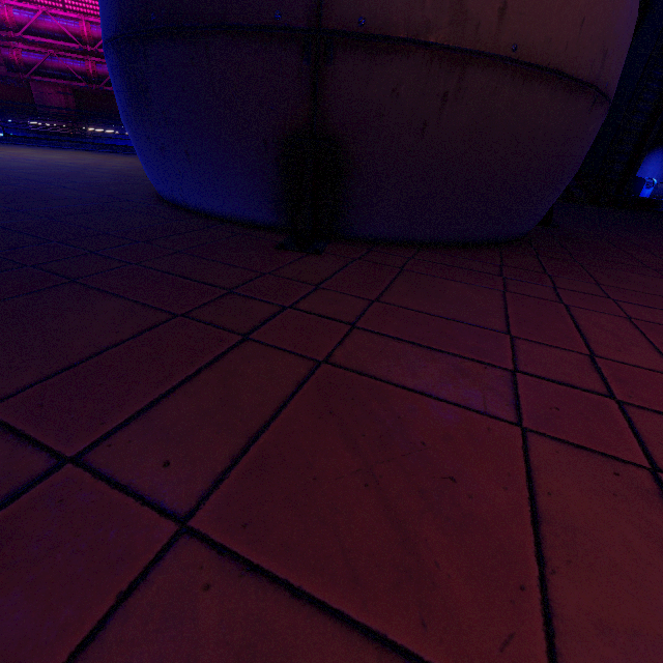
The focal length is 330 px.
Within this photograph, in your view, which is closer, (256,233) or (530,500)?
(530,500)

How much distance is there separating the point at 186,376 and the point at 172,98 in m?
3.40

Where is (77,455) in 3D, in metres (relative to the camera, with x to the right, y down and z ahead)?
(-0.78, 0.38, 1.02)

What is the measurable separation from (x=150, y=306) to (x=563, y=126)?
4.37 meters

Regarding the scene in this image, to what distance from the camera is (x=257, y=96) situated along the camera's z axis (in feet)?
9.97

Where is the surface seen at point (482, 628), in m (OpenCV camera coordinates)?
(0.34, 0.66, 0.74)

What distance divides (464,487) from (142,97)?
15.6 ft

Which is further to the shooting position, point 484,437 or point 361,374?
point 361,374

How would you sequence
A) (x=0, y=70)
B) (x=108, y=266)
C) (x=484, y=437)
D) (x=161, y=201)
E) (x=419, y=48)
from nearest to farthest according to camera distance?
(x=484, y=437), (x=108, y=266), (x=419, y=48), (x=161, y=201), (x=0, y=70)

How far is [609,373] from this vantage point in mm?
1772

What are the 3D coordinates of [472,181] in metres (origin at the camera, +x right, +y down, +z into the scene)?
(1.49, -1.58, 3.50)

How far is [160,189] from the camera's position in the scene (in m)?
4.73

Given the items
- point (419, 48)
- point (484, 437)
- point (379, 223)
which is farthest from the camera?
point (379, 223)

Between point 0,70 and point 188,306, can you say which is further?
point 0,70

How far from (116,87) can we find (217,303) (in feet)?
13.2

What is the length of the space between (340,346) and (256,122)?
2.62 m

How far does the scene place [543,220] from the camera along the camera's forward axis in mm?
6523

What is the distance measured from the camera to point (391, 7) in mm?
2613

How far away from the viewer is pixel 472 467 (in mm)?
1131

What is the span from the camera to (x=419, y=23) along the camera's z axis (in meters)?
2.65

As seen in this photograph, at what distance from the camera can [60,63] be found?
2738cm

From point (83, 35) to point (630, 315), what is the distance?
41.4 m

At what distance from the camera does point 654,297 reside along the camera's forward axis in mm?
3041
